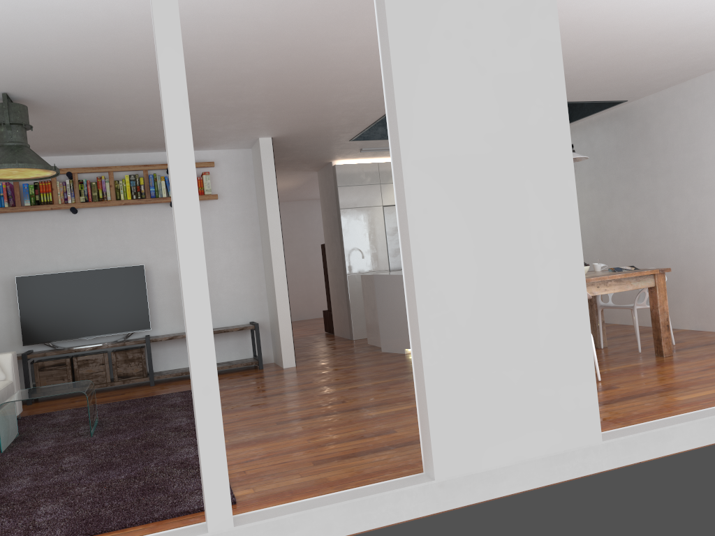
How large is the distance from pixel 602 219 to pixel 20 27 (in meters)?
6.35

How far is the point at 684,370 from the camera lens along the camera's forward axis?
4583 millimetres

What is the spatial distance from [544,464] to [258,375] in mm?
4147

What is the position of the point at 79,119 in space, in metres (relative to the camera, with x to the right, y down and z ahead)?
(-2.36, -1.26, 5.26)

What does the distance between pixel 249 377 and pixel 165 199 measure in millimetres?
2157

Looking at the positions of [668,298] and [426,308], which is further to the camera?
[668,298]

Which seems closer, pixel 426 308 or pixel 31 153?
pixel 426 308

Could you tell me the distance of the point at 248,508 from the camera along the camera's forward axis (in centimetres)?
276

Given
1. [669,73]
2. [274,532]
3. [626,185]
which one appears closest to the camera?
[274,532]

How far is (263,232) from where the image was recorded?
700 cm

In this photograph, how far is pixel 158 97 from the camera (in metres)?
4.87

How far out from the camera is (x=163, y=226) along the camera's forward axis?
22.5 ft

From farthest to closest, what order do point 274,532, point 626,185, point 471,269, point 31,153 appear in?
1. point 626,185
2. point 31,153
3. point 471,269
4. point 274,532

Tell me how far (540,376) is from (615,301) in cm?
538

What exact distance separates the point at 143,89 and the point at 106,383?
10.4 feet

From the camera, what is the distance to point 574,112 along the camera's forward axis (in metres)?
7.56

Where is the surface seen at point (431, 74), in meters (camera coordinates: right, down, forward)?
(0.29, -0.76, 2.44)

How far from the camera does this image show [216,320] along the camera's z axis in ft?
23.0

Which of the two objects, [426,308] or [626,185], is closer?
[426,308]

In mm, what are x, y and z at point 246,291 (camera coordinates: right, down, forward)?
(-1276, 270, 7140)

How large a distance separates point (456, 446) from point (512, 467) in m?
0.36

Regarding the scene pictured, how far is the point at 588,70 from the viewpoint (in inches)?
212

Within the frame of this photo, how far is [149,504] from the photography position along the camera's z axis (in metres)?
2.88
